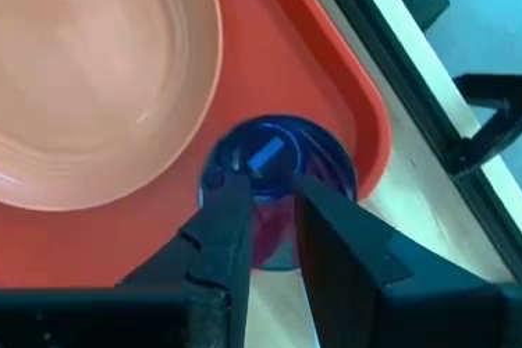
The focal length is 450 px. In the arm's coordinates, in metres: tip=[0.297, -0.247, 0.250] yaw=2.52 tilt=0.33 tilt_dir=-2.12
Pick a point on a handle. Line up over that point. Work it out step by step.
Handle: pixel (514, 93)
Going straight down, the gripper lands at: (260, 141)
Offset right in the picture ≈ 0.197 m
Offset up in the picture ≈ 0.028 m
Picture right, in the arm's axes = (cos(yaw), sin(yaw)) = (cos(2.52), sin(2.52)) = (-0.813, 0.582)
Picture up, in the arm's axes = (-sin(yaw), cos(yaw)) = (-0.582, -0.813)
Move = offset right * picture right + offset up * picture up = 0.197 * (-0.813, 0.582) + 0.028 * (-0.582, -0.813) = (-0.176, 0.092) m
Goal = tip + move = (0.297, -0.247) + (-0.176, 0.092) = (0.121, -0.155) m
Length of the move = sqrt((-0.176)^2 + 0.092^2) = 0.199 m
Already lined up (within 0.02 m)? 0.199 >= 0.02, so no
